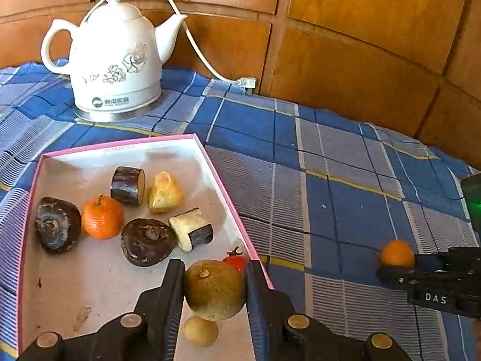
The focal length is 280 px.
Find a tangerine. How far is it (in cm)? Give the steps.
Position in the image: (102, 214)
Edge pixels: (102, 194), (102, 240)
Size in the image = 240 - 194 = 46 px
Real size ≈ 3.9 cm
Distance = focal length * real size / size in the image = 280 * 3.9 / 46 = 23.7 cm
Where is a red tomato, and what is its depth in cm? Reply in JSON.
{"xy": [236, 255], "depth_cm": 22.3}
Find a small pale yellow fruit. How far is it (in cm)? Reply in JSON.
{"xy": [201, 331], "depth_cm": 17.4}
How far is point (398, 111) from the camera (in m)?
0.496
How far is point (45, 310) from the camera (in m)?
0.183
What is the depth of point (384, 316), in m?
0.215
